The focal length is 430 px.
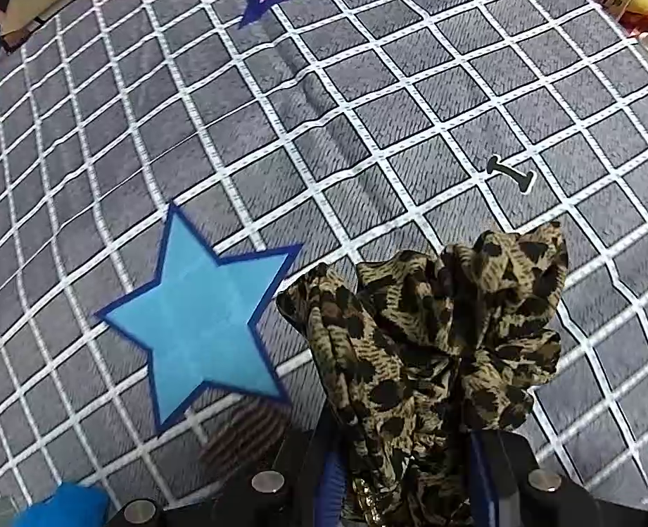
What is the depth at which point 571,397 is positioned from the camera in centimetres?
19.9

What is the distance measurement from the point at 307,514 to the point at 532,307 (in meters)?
0.062

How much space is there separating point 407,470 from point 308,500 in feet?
0.096

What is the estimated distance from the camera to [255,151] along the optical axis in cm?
25.3

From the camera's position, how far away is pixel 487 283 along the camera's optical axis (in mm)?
80

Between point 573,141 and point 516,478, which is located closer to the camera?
point 516,478

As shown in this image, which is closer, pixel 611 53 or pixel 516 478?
pixel 516 478

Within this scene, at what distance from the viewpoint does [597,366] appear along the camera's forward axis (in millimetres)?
200

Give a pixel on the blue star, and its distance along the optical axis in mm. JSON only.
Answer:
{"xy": [200, 313], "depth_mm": 239}

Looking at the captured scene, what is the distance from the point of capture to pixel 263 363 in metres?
0.228

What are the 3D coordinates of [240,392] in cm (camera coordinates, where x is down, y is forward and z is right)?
(6.9, 22.7, -4.8)

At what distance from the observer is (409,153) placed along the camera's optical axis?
0.786ft

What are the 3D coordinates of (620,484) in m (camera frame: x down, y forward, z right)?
(0.130, 0.184, 0.169)

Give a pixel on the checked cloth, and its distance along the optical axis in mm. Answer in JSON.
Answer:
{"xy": [344, 105], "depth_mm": 249}

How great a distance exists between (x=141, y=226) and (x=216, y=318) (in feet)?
0.254

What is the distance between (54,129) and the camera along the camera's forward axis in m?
0.285

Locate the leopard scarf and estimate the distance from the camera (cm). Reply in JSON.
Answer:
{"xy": [436, 331], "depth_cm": 8.7}

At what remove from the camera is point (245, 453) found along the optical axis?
0.722ft

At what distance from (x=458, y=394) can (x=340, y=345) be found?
0.096 feet
